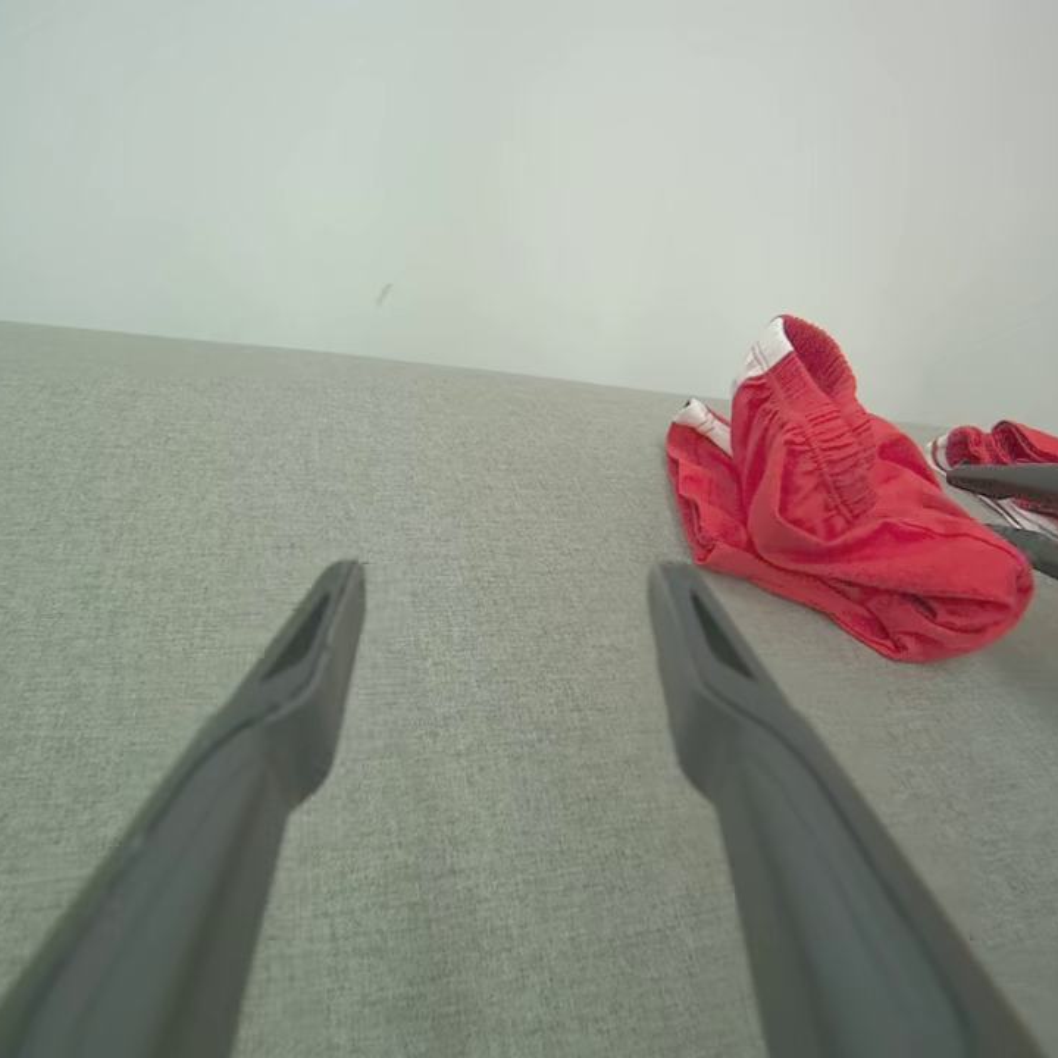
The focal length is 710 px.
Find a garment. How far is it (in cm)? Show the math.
Location: (836, 516)
Endpoints: (732, 413), (946, 657)
Span in the image = sqrt((946 - 732)**2 + (657 - 413)**2) = 325 px
True span ~ 13.6 cm
Depth = focal length * true span / span in the image = 710 * 13.6 / 325 = 29.7 cm
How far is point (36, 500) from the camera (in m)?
0.252
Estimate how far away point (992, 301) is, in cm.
66.6
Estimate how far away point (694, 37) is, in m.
0.483
